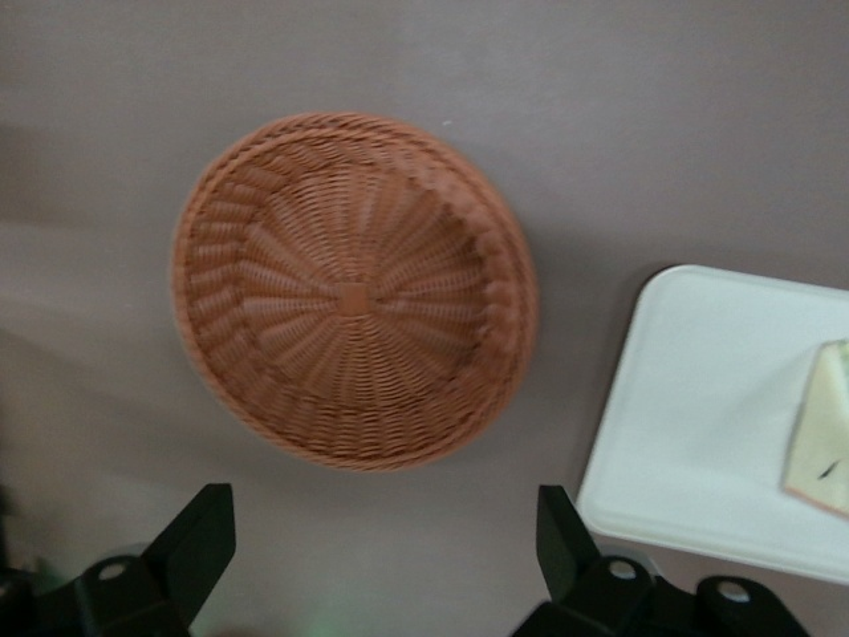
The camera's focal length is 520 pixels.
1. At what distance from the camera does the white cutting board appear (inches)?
That's 18.2 inches.
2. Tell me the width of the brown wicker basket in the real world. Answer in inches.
Best guess: 11.3 inches.
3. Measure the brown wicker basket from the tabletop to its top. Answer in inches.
Its top is 2.4 inches up.
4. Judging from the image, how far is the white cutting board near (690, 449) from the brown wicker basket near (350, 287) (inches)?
That's roughly 13.2 inches.
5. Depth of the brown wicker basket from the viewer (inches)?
That's 17.3 inches.
